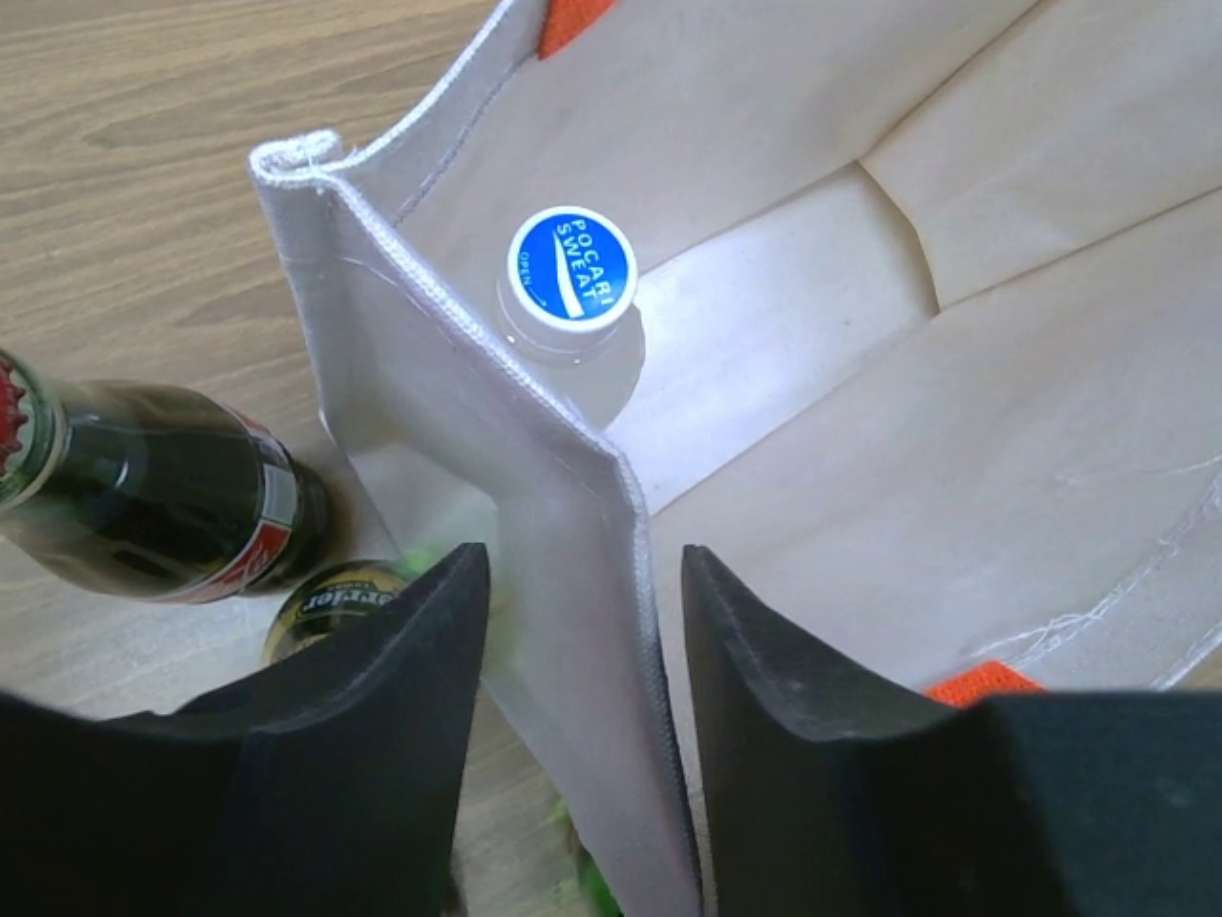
Q1. is the cap at 569,266 over 5 cm wide
(Y/N)
A1. N

Q2. Checking: how far is the bag from my camera right now in centimeters? Round it. Number only.
A2. 39

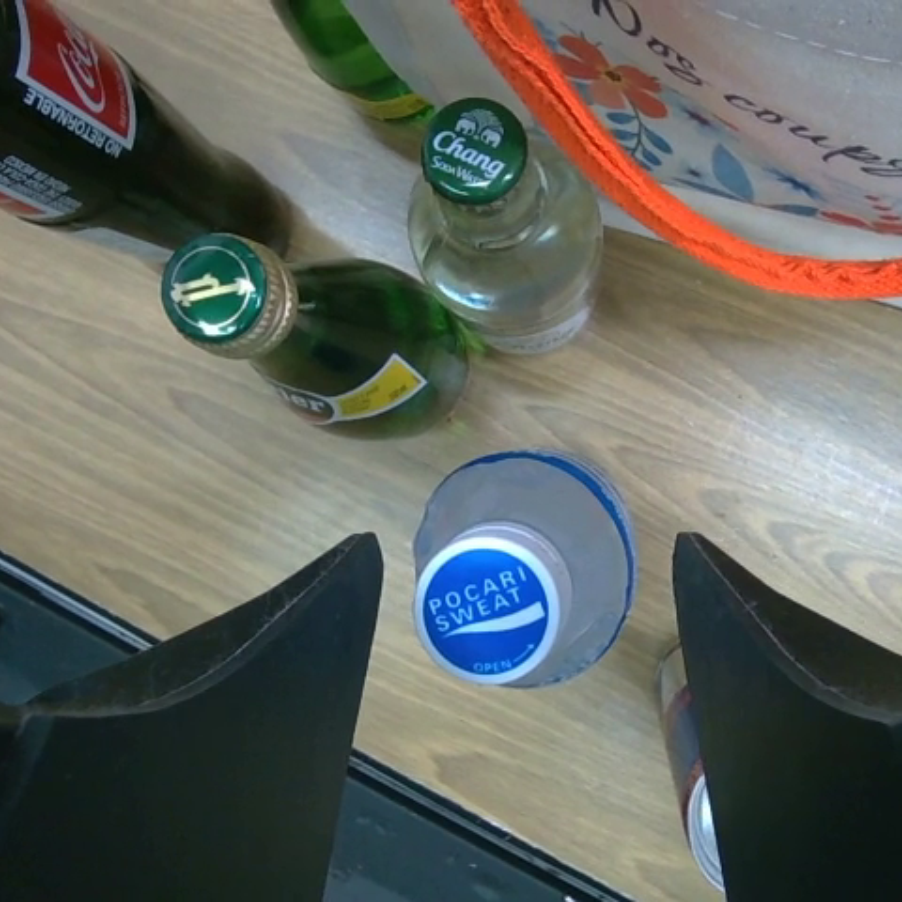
Q3. Checking: how far is the Pocari Sweat bottle at 525,553 from my camera right now in centimeters? Round it. Number only.
A3. 14

